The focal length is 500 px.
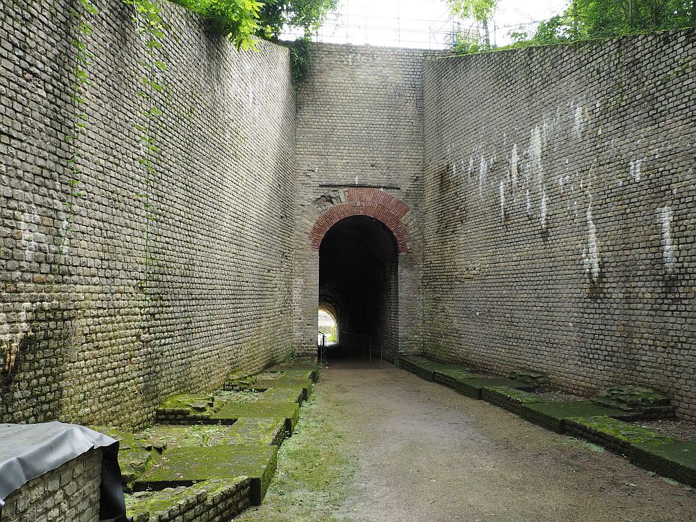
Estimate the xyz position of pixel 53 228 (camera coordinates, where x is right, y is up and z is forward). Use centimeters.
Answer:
(-291, 32, 492)

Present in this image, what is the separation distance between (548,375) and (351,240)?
33.9 feet

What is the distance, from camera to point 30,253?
458 centimetres

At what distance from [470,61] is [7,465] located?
12610 millimetres

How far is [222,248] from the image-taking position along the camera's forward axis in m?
9.45

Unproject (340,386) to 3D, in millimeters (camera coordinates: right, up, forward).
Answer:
(-168, -2881, 11422)

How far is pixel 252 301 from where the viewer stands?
11.3 metres

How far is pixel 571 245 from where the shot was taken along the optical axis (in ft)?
29.2

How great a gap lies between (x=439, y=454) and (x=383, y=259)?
34.5 feet

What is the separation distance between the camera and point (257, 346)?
37.8 feet

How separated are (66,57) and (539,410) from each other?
25.3 feet

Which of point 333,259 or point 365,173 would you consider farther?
point 333,259

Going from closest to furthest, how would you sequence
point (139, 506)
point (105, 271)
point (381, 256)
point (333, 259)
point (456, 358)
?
point (139, 506)
point (105, 271)
point (456, 358)
point (381, 256)
point (333, 259)

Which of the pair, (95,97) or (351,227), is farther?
(351,227)

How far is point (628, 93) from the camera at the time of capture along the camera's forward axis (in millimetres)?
7922

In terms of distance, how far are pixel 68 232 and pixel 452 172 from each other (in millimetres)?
10041

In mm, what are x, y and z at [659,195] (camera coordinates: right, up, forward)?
(4600, 961, 7355)

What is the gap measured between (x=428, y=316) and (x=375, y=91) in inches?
271

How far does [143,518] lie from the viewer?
11.7 ft

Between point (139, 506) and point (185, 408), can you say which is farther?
point (185, 408)

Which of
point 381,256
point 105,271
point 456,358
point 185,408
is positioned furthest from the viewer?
point 381,256

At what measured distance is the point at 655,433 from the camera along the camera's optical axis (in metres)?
6.18

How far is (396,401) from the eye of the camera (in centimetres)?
968
